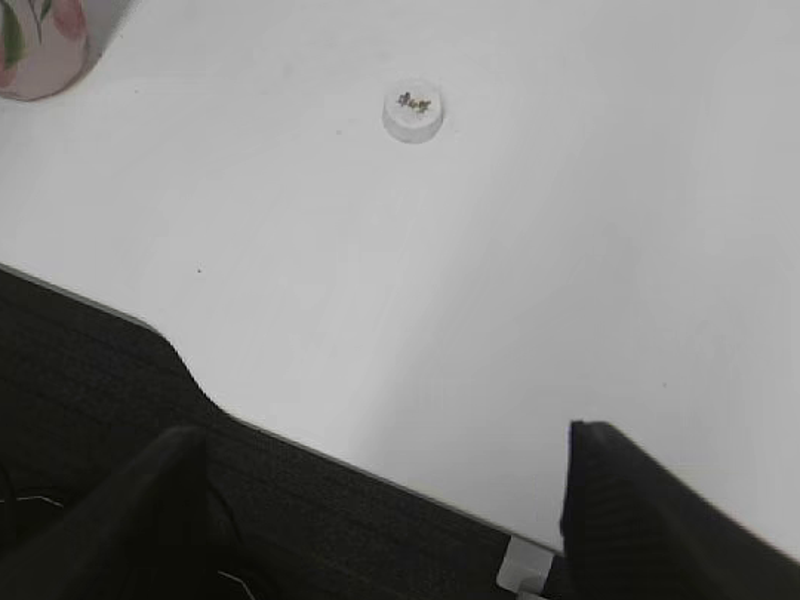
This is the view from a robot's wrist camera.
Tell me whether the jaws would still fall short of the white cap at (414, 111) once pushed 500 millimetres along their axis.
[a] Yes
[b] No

[b]

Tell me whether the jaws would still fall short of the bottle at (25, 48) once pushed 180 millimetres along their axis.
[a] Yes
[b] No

[a]

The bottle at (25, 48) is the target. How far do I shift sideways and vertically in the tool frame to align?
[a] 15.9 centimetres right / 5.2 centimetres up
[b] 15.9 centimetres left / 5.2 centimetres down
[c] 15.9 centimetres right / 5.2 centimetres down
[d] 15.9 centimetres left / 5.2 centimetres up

[d]

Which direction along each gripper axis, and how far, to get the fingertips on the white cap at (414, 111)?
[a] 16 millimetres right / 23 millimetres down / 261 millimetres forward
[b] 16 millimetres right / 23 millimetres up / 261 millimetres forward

[b]

